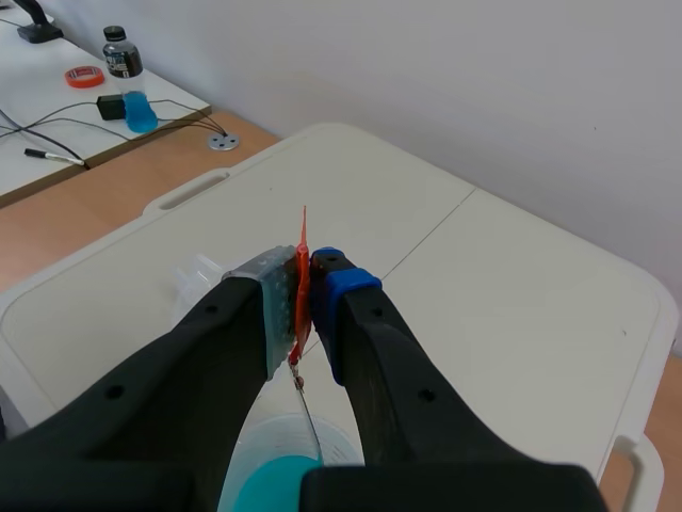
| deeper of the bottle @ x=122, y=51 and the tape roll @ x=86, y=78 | the tape roll |
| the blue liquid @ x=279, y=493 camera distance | 29 cm |
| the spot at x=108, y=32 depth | 85 cm |
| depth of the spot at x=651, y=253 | 60 cm |
